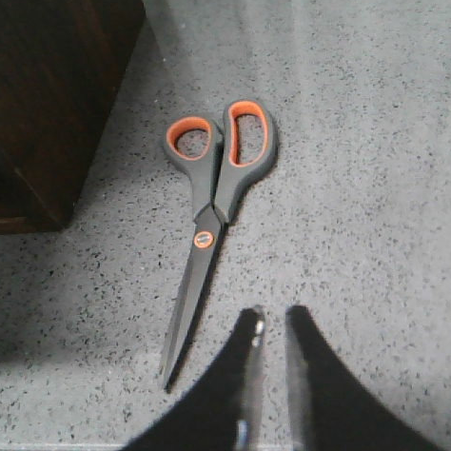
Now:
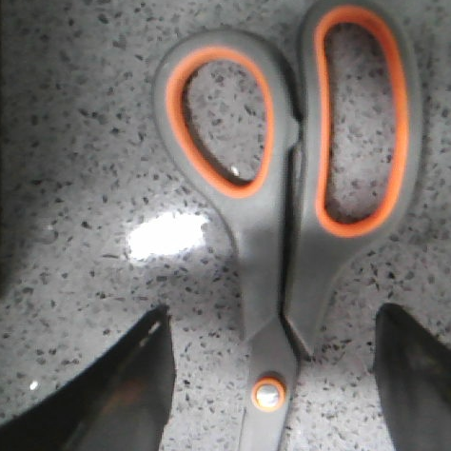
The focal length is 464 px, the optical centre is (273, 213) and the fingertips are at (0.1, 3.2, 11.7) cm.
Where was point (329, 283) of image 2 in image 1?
[236, 185]
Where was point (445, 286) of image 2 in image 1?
[298, 194]
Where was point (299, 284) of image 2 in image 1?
[221, 188]
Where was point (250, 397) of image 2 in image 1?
[194, 241]
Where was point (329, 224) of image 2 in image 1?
[235, 164]
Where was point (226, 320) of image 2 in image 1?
[186, 223]
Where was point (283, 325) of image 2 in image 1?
[213, 208]
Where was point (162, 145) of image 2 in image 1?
[164, 159]
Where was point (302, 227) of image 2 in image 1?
[222, 167]
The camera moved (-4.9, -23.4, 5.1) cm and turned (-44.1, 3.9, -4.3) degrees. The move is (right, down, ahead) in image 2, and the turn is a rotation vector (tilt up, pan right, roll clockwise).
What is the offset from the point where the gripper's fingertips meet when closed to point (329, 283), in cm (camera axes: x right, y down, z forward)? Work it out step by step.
In image 1: (236, 185)
Lens distortion: small
Corrected for the turn = (236, 185) rotated by (44.1, -3.9, 4.3) degrees = (198, -304)
Shift in y = -304 - 283 = -587 px
Pixels from centre = -304 - 213 = -517 px
Depth = (focal length * move down - pixels from centre * move ahead) / shift = (464 * (-23.4) - (-517) * 5.1) / (-587) = (-10857.6 - (-2636.7)) / (-587) = -8220.9 / (-587) = 14.0 cm
Right of the camera = (x - centre x) * depth / focal length = (329 - 273) * 14.0 / 464 = 1.7 cm
Down from the camera = (y - centre y) * depth / focal length = (283 - 213) * 14.0 / 464 = 2.1 cm
From the fingertips = (right, down, depth) - fingertips = (1.7, 2.1, 14.0) - (0.1, 3.2, 11.7) = (1.6, -1.1, 2.3) cm
Would closing now pinch that exact spot? no
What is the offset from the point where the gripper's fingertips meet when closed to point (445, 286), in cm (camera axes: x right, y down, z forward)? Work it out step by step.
In image 1: (298, 194)
Lens distortion: small
Corrected for the turn = (298, 194) rotated by (44.1, -3.9, 4.3) degrees = (289, -272)
Shift in y = -272 - 286 = -558 px
Pixels from centre = -272 - 213 = -485 px
Depth = (focal length * move down - pixels from centre * move ahead) / shift = (464 * (-23.4) - (-485) * 5.1) / (-558) = (-10857.6 - (-2473.5)) / (-558) = -8384.1 / (-558) = 15.0 cm
Right of the camera = (x - centre x) * depth / focal length = (445 - 273) * 15.0 / 464 = 5.6 cm
Down from the camera = (y - centre y) * depth / focal length = (286 - 213) * 15.0 / 464 = 2.4 cm
From the fingertips = (right, down, depth) - fingertips = (5.6, 2.4, 15.0) - (0.1, 3.2, 11.7) = (5.5, -0.8, 3.3) cm
Would closing now pinch that exact spot? no
